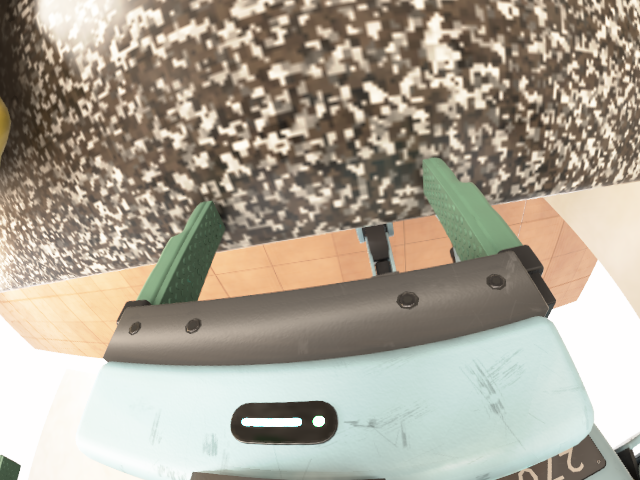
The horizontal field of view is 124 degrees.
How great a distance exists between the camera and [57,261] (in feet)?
0.620

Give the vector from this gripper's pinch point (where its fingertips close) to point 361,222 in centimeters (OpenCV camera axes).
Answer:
(2.5, 1.4, 1.5)

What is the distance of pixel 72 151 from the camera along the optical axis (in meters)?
0.131

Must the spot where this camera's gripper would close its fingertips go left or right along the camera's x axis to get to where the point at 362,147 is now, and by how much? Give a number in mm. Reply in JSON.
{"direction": "right", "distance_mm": 22}

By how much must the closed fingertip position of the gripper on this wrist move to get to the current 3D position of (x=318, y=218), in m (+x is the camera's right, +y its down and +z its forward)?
(0.001, 0.012, 0.013)

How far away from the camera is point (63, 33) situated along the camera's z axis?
86 mm

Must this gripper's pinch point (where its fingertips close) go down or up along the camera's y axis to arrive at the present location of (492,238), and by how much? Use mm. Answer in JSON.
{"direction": "down", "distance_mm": 23}

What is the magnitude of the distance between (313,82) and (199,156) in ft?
0.224

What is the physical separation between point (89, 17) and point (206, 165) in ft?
0.355

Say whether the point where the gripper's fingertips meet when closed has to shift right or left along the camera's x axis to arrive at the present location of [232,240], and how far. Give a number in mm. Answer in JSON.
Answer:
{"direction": "left", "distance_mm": 51}

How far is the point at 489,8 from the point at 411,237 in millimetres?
1275

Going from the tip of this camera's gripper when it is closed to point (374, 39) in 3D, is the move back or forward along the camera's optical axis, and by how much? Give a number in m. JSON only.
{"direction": "back", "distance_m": 0.046}

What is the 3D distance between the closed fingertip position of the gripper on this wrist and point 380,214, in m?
0.038

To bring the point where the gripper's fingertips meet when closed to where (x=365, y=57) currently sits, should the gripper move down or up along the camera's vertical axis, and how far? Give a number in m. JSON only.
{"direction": "up", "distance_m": 0.055}

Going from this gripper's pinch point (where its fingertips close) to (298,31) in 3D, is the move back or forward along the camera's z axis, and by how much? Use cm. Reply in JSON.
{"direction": "back", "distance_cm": 4.8}

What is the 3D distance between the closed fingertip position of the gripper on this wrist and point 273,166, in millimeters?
26

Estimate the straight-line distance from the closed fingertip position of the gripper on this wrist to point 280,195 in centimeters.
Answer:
2.0

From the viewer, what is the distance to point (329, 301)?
0.064 meters

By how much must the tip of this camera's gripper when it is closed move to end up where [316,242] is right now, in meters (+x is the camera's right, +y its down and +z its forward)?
(-0.014, 0.035, 1.182)

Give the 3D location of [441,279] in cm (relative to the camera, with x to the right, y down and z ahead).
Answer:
(2.7, 0.9, 6.1)
